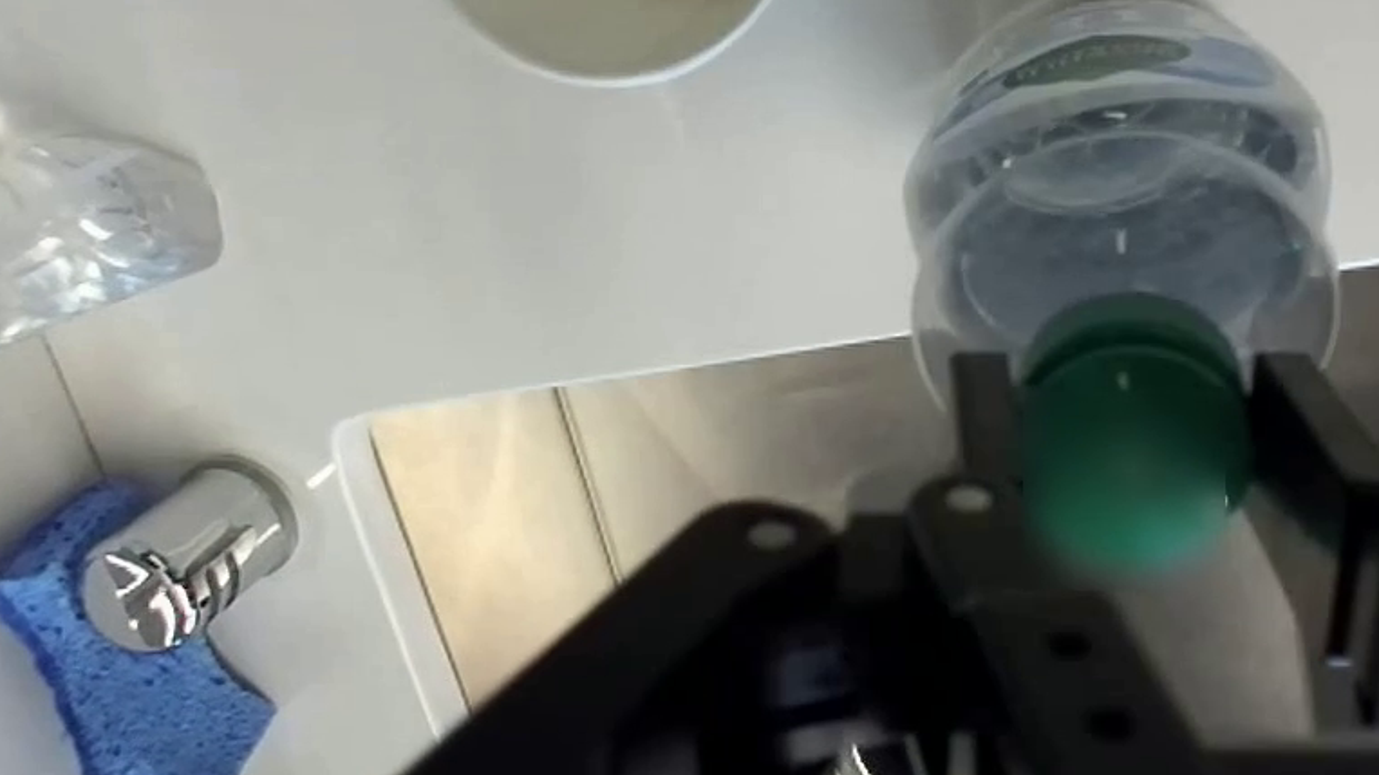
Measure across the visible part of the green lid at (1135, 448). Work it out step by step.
Physical size ≈ 3.6 cm
Opposite edges: (1125, 297), (1143, 569)
Size in pixels = √((1143 − 1125)² + (569 − 297)²) = 273 px
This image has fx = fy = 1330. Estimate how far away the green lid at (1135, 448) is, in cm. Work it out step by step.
Distance from the camera = focal length × physical size / size in pixels = 1330 × 3.6 / 273 = 17.5 cm
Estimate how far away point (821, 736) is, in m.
0.120
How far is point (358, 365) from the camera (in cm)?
43.9
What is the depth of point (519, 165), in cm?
40.6
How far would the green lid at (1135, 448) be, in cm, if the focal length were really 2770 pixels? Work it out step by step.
Distance from the camera = focal length × physical size / size in pixels = 2770 × 3.6 / 273 = 36.5 cm
